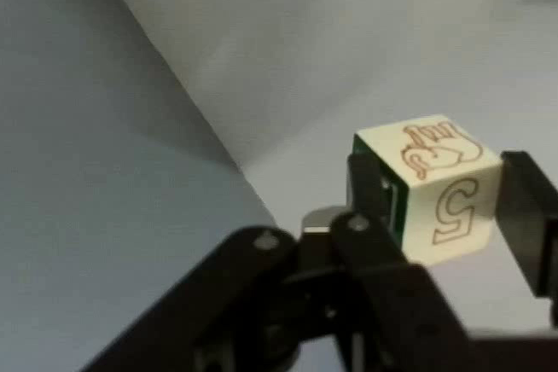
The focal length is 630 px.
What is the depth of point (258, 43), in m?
0.338
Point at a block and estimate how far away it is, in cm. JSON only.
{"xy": [440, 169], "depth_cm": 15.3}
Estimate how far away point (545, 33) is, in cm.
25.1
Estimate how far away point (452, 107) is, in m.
0.287
